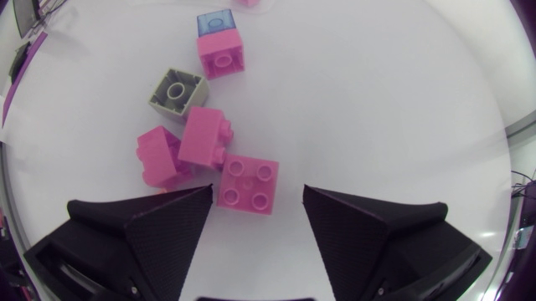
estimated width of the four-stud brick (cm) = 3.1
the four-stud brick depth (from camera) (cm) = 10.5
